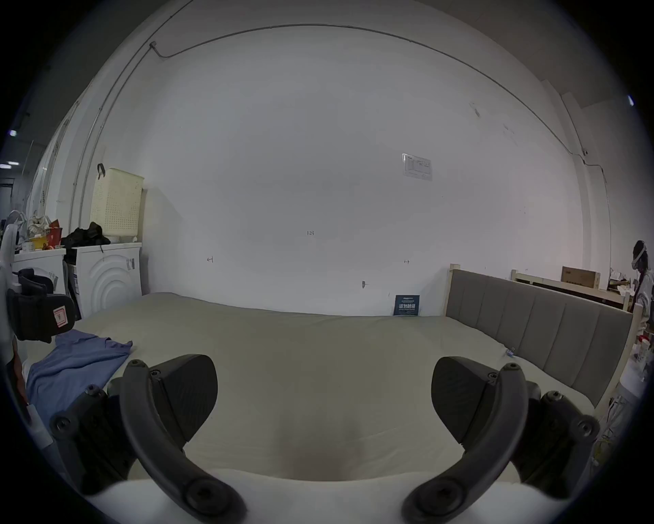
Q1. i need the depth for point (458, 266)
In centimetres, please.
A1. 110.1 centimetres

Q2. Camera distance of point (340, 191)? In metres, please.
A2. 1.106 metres

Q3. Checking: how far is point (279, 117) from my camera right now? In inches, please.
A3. 40.7 inches

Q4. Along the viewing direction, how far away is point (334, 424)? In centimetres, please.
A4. 33.8 centimetres

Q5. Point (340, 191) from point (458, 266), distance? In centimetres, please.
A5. 91.3 centimetres

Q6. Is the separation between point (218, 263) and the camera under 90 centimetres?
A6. no

